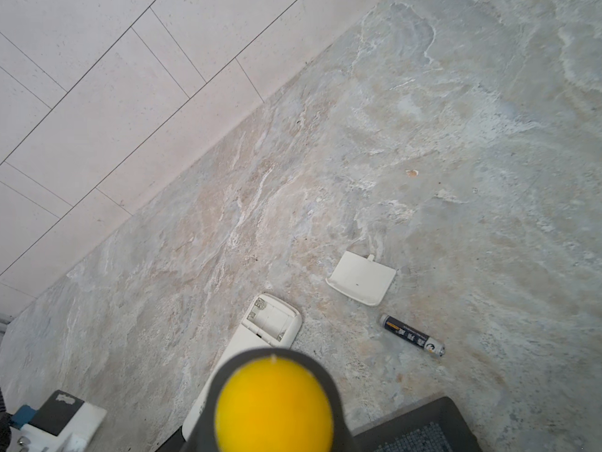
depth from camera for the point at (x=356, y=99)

40.0 centimetres

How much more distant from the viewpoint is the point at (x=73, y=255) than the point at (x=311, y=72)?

10.0 centimetres

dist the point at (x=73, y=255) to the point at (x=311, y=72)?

57.8 centimetres

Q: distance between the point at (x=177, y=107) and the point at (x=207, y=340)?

37.9 centimetres

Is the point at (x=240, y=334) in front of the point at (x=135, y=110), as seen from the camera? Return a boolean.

true

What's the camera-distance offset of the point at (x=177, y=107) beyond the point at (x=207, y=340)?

19.9 centimetres

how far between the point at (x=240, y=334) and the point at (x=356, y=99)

29.7 centimetres

